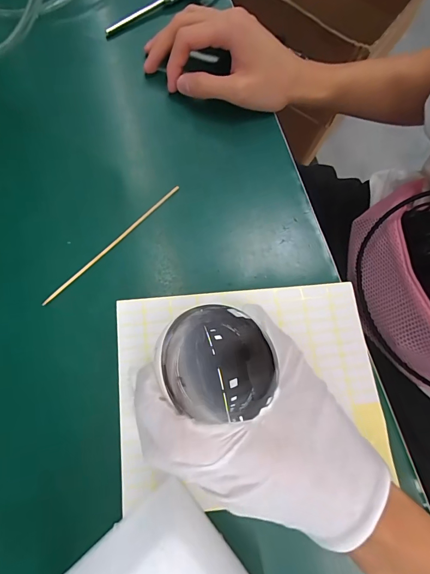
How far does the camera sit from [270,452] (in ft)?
0.64

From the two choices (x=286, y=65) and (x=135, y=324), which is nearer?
(x=135, y=324)

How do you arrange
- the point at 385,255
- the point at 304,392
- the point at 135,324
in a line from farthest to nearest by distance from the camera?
1. the point at 385,255
2. the point at 135,324
3. the point at 304,392

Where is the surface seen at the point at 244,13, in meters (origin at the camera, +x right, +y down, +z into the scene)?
(0.025, -0.243, 0.289)

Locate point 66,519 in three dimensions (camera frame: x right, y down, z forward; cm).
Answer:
(-10.5, 15.9, 25.0)

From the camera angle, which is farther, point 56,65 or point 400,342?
point 400,342

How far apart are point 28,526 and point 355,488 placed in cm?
21.3

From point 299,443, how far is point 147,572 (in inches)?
3.70

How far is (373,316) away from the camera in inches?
17.52

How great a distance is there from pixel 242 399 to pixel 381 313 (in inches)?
11.62

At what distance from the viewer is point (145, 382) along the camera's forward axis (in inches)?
7.88

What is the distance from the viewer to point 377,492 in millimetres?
214

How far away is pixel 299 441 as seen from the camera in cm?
20.3

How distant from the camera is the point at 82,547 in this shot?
0.24 metres

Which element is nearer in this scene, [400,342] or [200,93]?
[200,93]

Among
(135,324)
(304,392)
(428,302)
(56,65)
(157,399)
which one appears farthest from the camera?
(428,302)

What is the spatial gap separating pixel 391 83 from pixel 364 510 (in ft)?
1.27

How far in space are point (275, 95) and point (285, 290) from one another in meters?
0.18

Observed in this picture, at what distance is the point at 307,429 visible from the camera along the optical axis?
0.21m

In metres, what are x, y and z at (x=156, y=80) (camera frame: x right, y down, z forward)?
(-0.060, -0.209, 0.326)

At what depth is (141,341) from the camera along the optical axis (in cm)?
26.8

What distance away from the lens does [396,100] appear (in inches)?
15.13

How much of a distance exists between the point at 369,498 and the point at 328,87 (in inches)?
13.25
